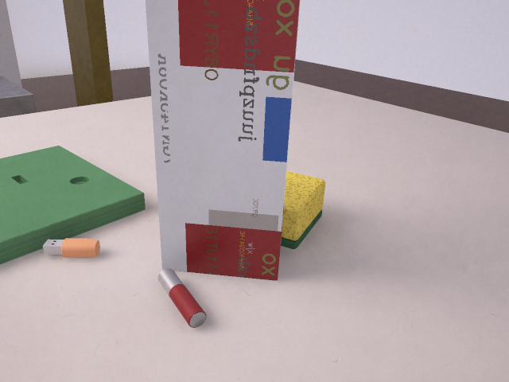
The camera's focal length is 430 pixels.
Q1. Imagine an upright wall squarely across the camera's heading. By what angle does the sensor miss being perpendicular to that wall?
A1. About 64°

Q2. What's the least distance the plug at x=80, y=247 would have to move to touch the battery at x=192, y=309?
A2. About 2.0 inches

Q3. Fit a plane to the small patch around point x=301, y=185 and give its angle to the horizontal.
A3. About 0°

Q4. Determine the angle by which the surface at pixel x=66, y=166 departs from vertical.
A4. About 90°

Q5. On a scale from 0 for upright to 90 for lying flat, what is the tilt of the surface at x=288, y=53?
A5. About 0°

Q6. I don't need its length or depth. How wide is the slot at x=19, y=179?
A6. About 0.3 inches

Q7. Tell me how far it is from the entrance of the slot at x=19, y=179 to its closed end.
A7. About 0.2 inches

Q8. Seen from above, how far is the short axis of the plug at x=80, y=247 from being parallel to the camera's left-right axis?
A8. About 87°

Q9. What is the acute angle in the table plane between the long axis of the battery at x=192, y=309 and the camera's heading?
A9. About 34°

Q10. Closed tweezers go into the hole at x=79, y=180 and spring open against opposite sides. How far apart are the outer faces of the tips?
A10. About 0.6 inches

